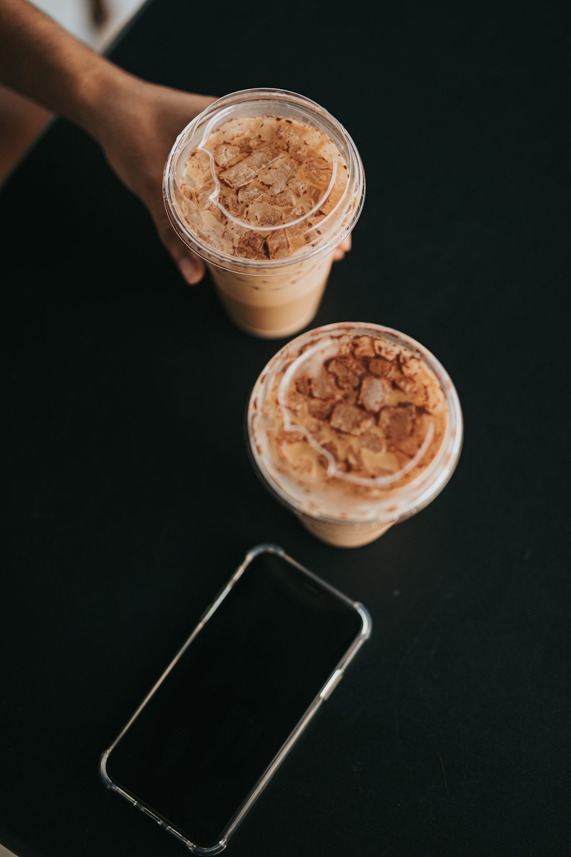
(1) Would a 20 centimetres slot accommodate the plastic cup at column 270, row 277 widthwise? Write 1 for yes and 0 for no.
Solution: 1
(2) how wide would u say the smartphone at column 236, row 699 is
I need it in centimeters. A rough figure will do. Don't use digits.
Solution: seven centimetres
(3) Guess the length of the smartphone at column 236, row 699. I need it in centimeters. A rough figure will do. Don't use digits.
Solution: fourteen centimetres
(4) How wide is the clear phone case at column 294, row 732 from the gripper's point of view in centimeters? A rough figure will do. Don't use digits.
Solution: seven centimetres
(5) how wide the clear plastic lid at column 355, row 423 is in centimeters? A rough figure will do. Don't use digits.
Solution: nine centimetres
